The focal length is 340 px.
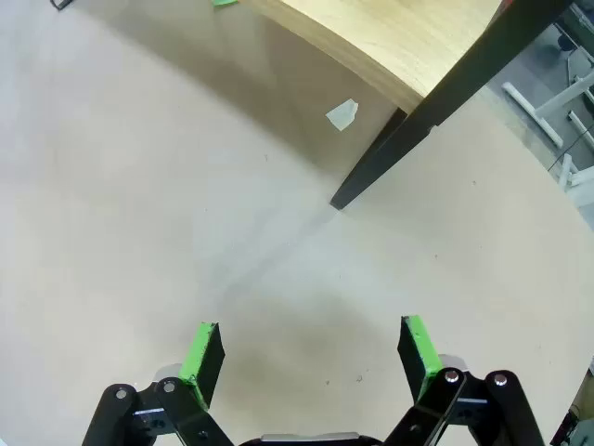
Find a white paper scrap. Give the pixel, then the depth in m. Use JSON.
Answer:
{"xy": [342, 114], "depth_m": 0.282}

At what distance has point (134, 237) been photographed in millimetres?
245

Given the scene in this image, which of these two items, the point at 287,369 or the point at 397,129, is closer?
the point at 397,129

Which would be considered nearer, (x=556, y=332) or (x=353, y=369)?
(x=353, y=369)

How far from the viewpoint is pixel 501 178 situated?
29.8 cm

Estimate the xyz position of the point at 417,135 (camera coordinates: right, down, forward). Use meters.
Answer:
(0.050, -0.040, 0.129)

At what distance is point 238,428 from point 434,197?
10.18 inches

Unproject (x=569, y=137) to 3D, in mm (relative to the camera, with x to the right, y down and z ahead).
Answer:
(1616, -564, 1452)

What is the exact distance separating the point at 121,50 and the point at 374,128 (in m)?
0.261

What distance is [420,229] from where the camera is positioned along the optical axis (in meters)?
0.276

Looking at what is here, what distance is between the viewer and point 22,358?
21.4 cm

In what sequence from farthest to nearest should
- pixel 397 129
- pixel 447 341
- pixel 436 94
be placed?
pixel 447 341 > pixel 397 129 > pixel 436 94

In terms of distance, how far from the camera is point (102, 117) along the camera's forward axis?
10.03 inches

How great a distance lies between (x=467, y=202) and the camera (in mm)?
287

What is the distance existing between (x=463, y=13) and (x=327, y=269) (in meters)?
0.201

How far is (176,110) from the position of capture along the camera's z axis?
0.867ft

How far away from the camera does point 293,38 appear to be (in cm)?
29.1

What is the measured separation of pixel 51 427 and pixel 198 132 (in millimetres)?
306
